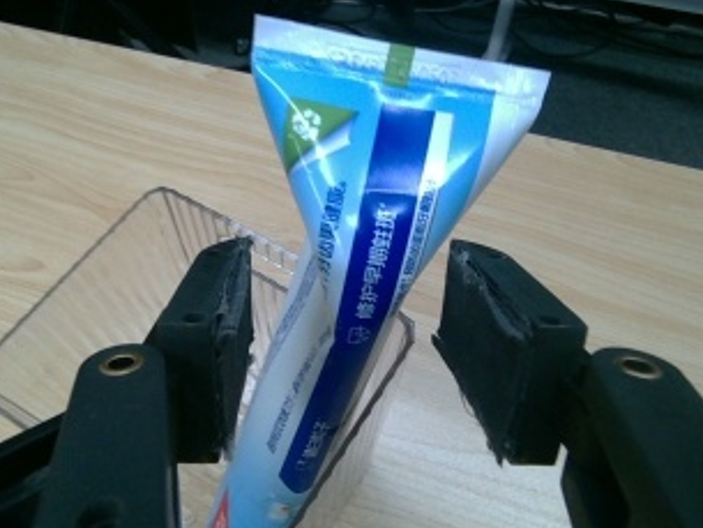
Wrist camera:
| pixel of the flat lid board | not in the image |
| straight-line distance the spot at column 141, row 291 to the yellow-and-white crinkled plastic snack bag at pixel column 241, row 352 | yellow-and-white crinkled plastic snack bag not found |
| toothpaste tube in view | true |
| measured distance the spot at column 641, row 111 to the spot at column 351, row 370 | 162.4 cm |
